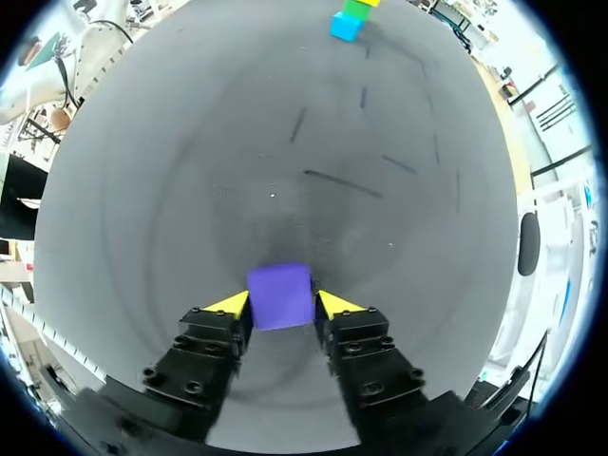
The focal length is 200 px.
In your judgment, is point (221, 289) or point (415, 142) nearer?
point (221, 289)

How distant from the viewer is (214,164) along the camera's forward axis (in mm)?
130

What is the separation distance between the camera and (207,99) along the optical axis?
0.453ft

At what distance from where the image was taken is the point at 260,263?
0.123 metres

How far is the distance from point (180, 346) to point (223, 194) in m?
0.096

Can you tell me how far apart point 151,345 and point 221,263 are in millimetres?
98

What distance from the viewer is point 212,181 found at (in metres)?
0.128

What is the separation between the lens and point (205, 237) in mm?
123

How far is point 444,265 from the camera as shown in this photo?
131mm

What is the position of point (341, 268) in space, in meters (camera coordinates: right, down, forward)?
(0.033, 0.030, 0.125)

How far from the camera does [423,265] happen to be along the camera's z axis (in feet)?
0.425

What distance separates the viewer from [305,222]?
0.128 m

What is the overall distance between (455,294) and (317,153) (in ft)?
0.569

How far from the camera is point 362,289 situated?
124 mm

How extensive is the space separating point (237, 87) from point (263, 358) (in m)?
0.213

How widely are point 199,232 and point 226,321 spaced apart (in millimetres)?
67

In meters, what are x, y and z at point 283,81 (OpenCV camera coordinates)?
(-0.007, -0.123, 0.145)

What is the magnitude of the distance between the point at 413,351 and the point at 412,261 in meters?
0.080

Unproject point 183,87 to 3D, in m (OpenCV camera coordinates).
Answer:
(-0.102, -0.127, 0.139)
